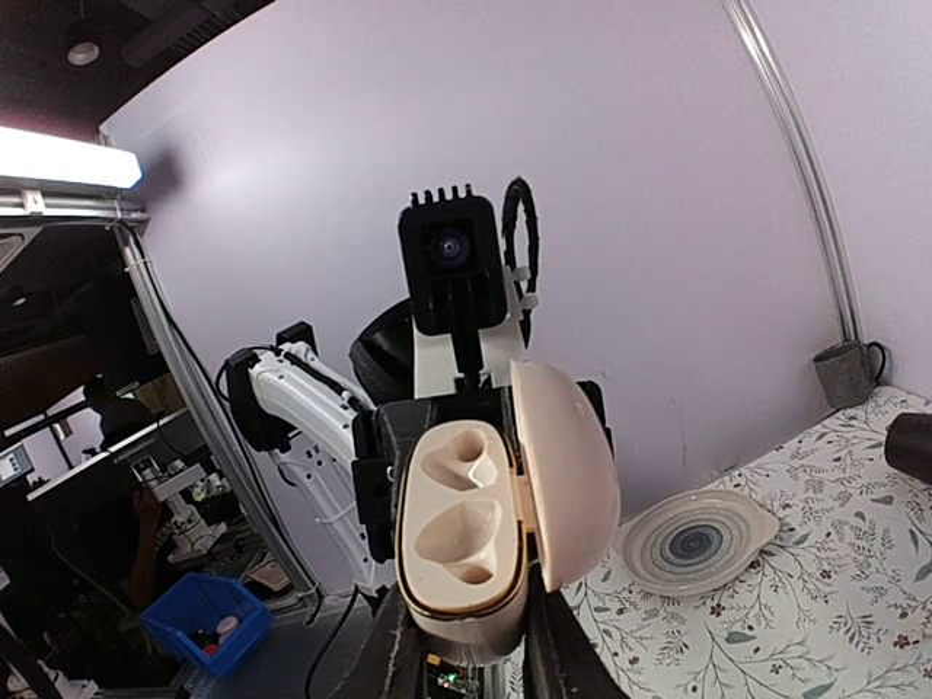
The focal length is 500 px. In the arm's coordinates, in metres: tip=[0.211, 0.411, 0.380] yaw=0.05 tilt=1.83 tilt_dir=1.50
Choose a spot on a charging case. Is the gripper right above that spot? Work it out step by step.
Charging case: at (484, 508)
Where the gripper would land: (474, 601)
Error right in the image ≈ 0.012 m
Error up in the image ≈ -0.009 m (as if seen from straight overhead; perspective puts the point's pixel above the landing spot)
Image right, in the arm's axes = (cos(yaw), sin(yaw)) = (cos(0.05), sin(0.05)) = (0.999, 0.050)
Image up, in the arm's axes = (-sin(yaw), cos(yaw)) = (-0.050, 0.999)
Move = error right · image right + error up · image up = 0.012 · (0.999, 0.050) + (-0.009) · (-0.050, 0.999) = (0.012, -0.008) m
New position = tip + move = (0.211, 0.411) + (0.012, -0.008) = (0.223, 0.403) m
Length of the move = √(0.012² + (-0.008)²) = 0.014 m
Lined up (within 0.02 m)? 0.014 < 0.02, so yes
